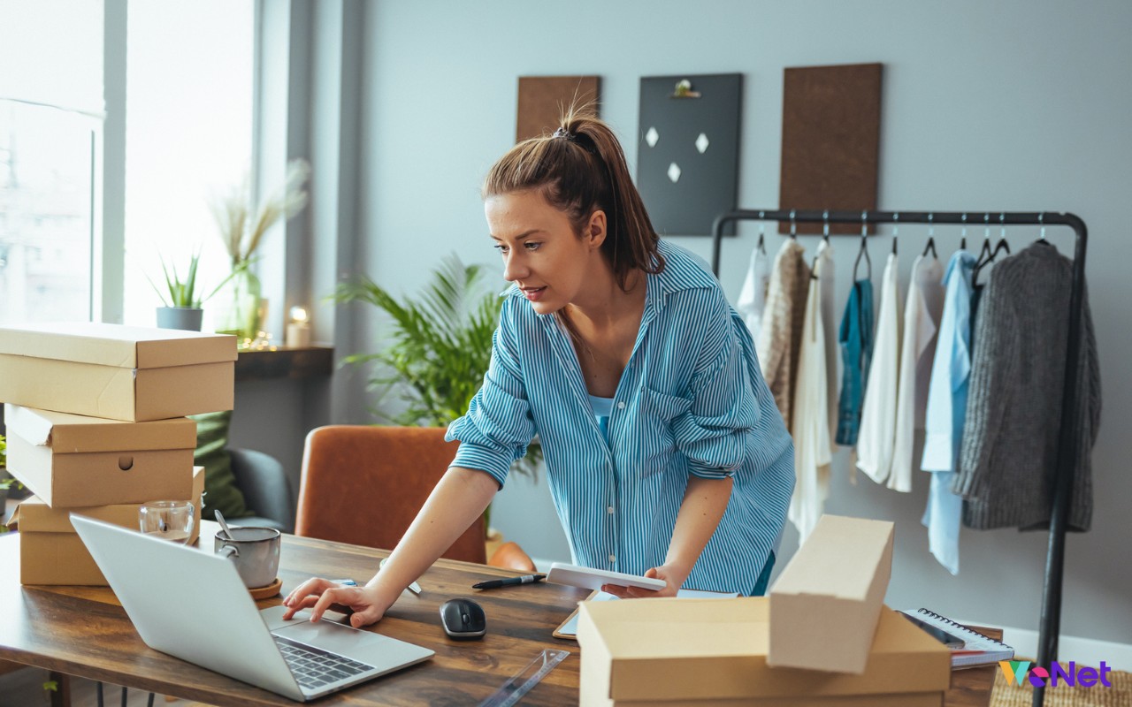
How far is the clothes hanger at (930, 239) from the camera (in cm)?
334.5
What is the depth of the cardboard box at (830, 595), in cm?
85.3
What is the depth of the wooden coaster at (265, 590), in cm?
142.8
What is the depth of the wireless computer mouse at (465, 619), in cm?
131.4
